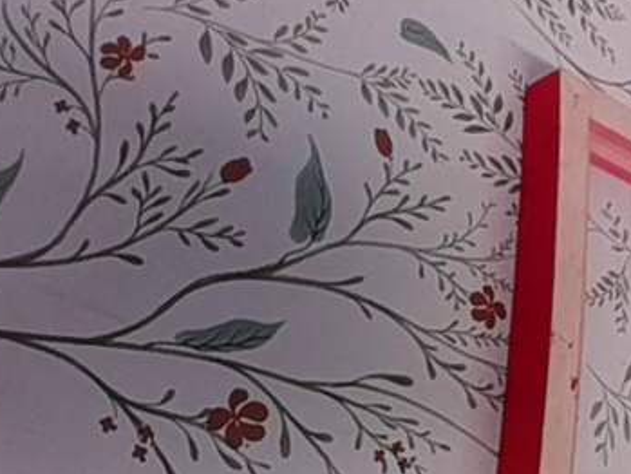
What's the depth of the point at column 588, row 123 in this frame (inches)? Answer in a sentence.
The point at column 588, row 123 sits 8.4 inches from the camera.
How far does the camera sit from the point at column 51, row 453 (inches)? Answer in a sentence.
The camera is separated from the point at column 51, row 453 by 5.4 inches.
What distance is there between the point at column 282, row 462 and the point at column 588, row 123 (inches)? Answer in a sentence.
The distance of the point at column 282, row 462 from the point at column 588, row 123 is about 6.4 inches.
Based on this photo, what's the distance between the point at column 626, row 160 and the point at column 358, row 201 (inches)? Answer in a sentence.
The actual distance between the point at column 626, row 160 and the point at column 358, row 201 is close to 5.0 inches.
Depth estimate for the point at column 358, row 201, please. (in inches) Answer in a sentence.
The point at column 358, row 201 has a depth from the camera of 7.3 inches.
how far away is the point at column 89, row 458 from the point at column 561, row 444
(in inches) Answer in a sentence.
From the point at column 561, row 444 to the point at column 89, row 458 it is 5.6 inches.
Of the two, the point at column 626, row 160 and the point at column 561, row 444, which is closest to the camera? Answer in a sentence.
The point at column 626, row 160 and the point at column 561, row 444 differ in depth, and the closer of them is the point at column 561, row 444.
